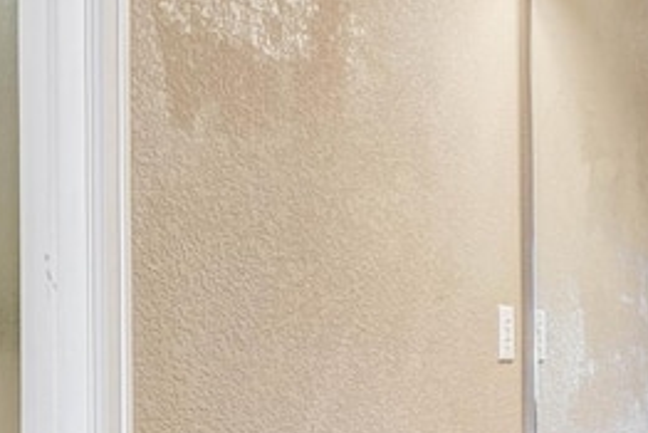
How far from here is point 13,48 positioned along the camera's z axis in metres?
2.08

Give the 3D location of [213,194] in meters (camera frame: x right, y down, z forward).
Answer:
(-0.15, -0.03, 1.39)

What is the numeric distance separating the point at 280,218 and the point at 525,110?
0.90 metres

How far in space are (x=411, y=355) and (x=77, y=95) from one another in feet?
2.68

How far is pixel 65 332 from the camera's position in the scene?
119cm

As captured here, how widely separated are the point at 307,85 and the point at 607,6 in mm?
899

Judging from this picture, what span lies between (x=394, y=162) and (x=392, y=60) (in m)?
0.18

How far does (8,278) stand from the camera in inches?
79.2

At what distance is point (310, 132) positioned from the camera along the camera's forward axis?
1582 millimetres

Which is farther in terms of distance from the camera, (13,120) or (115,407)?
(13,120)

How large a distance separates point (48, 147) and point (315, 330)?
0.52 metres

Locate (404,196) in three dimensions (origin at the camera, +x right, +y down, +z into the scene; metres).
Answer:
(0.14, -0.03, 1.79)

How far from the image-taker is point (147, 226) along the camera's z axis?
1.27 metres

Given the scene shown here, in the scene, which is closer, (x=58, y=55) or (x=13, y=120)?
(x=58, y=55)

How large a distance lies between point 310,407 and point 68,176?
0.54 metres

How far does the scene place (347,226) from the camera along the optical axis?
1644 mm

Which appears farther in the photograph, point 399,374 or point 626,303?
point 626,303

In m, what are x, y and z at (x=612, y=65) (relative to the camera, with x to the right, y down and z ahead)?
(0.60, -0.31, 2.23)

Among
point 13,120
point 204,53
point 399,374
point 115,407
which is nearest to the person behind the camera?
point 115,407

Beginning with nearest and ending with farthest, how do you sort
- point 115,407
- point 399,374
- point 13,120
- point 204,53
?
point 115,407 → point 204,53 → point 399,374 → point 13,120

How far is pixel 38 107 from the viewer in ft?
4.13

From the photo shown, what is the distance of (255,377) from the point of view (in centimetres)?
142

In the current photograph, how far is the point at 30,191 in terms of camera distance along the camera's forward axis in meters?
1.25
